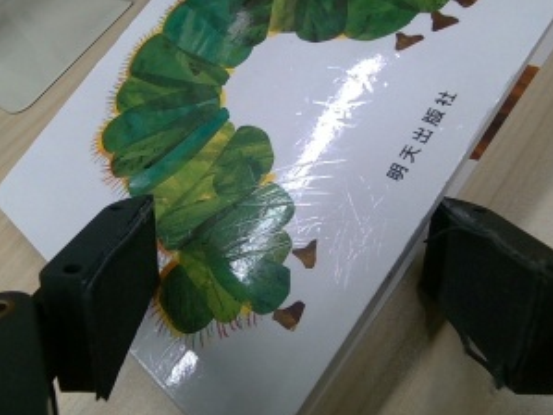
is the camera less than 0.04 m away from the green caterpillar at pixel column 208, row 167
Answer in JSON.
=> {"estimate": false}
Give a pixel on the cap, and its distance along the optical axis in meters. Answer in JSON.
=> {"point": null, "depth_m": null}
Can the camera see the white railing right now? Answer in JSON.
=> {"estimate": false}
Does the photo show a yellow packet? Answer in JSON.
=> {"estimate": false}
